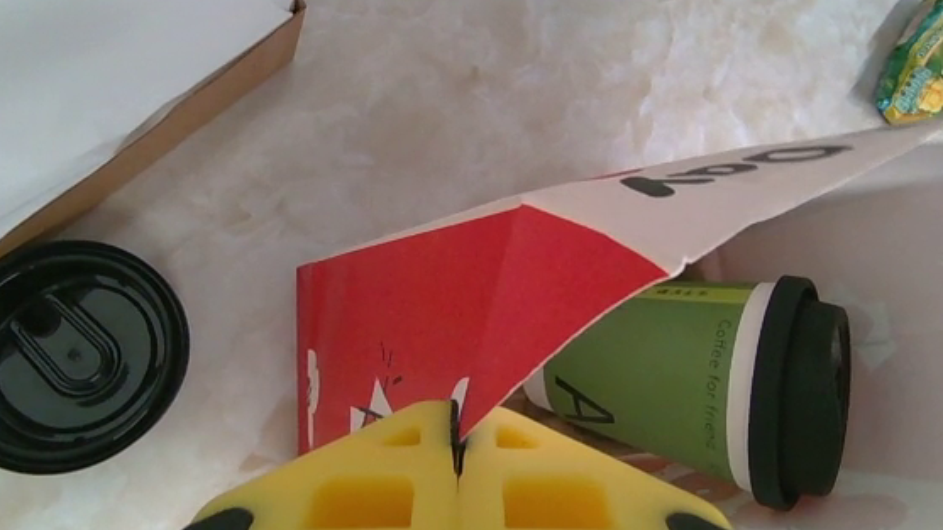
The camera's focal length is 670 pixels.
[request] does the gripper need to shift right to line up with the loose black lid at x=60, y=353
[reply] No.
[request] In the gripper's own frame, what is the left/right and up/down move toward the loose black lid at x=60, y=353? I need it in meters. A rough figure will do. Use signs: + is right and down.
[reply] [-0.16, 0.10]
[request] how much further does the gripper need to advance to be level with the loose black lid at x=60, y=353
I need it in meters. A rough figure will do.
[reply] 0.14
